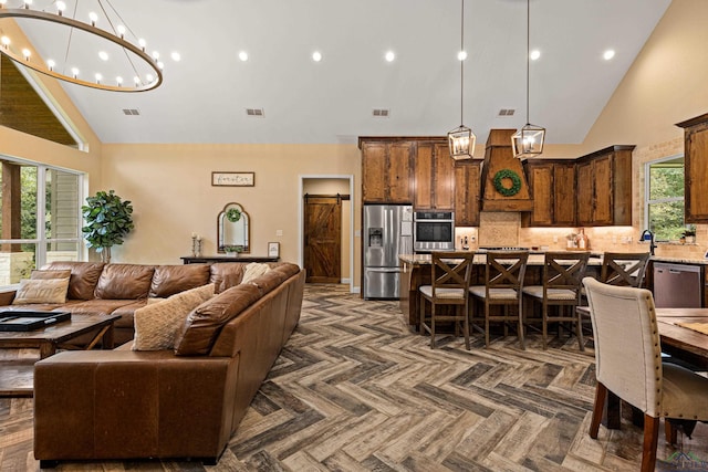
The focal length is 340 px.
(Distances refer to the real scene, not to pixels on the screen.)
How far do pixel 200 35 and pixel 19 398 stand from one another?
15.8ft

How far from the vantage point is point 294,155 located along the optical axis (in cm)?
683

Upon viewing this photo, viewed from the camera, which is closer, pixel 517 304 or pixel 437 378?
pixel 437 378

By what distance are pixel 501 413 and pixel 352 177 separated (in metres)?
5.26

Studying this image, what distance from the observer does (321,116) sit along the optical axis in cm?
629

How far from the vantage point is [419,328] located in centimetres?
408

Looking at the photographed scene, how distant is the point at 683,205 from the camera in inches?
185

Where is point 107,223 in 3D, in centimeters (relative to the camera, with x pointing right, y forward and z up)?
(-445, 611, 22)

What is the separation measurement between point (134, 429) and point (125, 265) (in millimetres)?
3012

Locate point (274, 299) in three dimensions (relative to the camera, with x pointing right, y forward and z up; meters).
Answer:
(-0.61, 2.60, -0.49)

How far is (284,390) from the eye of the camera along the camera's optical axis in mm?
2541

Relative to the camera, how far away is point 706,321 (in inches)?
74.4

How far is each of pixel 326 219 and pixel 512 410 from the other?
616 cm

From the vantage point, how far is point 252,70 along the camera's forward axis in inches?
216

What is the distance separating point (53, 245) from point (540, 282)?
24.7ft

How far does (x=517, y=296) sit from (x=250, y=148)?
5.58 meters

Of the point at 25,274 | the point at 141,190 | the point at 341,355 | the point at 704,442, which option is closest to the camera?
the point at 704,442

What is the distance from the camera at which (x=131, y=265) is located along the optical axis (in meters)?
4.15

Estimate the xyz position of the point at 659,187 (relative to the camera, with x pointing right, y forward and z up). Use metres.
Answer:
(4.62, 5.10, 0.73)

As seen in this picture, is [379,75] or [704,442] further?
[379,75]

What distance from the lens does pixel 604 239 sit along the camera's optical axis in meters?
6.00

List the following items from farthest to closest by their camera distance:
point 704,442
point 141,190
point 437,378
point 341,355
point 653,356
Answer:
point 141,190 > point 341,355 > point 437,378 > point 704,442 > point 653,356

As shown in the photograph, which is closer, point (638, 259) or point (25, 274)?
point (638, 259)
